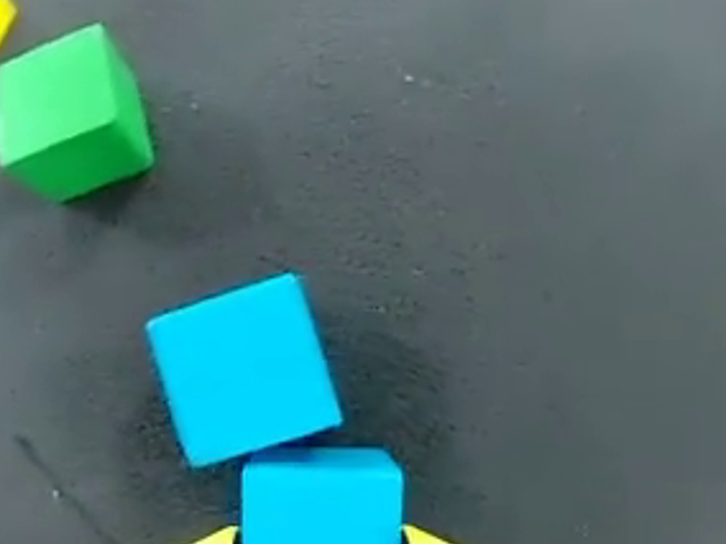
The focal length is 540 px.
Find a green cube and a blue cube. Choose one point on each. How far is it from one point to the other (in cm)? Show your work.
Green cube: pixel (70, 121), depth: about 10.5 cm
Blue cube: pixel (239, 358), depth: about 10.2 cm
Gap in the image plane: about 6.6 cm
Depth gap = 10.5 - 10.2 = 0.3 cm
Straight-line distance = sqrt(gap in the image plane^2 + depth gap^2) = sqrt(6.6^2 + 0.3^2) = 6.6 cm
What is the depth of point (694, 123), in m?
0.137
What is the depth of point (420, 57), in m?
0.137
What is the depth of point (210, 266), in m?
0.132
